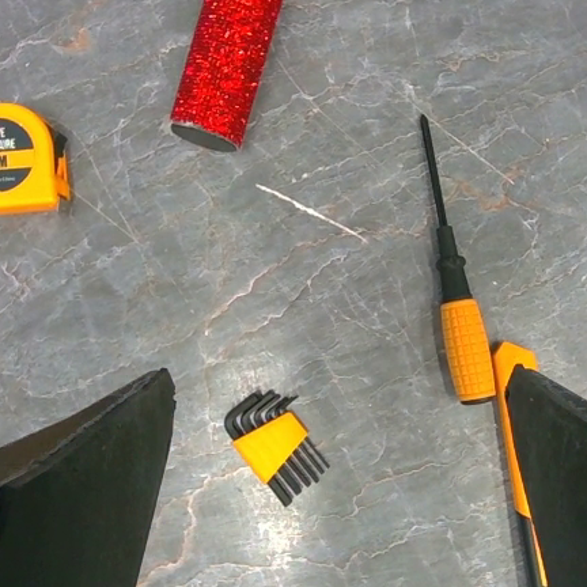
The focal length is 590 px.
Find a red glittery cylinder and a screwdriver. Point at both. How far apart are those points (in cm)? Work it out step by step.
Red glittery cylinder: pixel (233, 21), depth ≈ 30.1 cm
Screwdriver: pixel (465, 336), depth ≈ 30.8 cm
Gap in the image plane ≈ 20.2 cm
Depth gap = 30.8 − 30.1 = 0.7 cm
Straight-line distance = √(gap in the image plane² + depth gap²) = √(20.2² + 0.7²) = 20.2 cm
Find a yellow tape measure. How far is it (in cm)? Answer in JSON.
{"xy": [6, 152], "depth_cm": 31.1}
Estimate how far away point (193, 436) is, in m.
0.33
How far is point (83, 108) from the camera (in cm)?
33.3
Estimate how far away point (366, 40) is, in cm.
33.4
